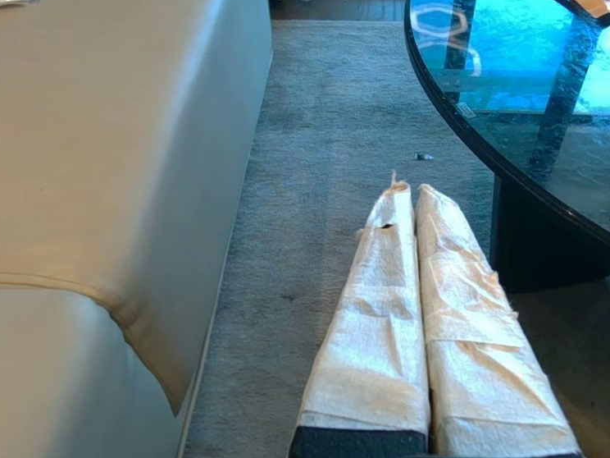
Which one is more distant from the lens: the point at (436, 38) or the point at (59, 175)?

The point at (436, 38).

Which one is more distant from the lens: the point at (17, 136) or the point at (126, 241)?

The point at (17, 136).

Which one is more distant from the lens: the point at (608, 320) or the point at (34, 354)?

The point at (608, 320).

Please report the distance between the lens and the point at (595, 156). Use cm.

45.2 centimetres.

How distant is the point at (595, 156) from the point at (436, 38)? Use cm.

24.4 centimetres.

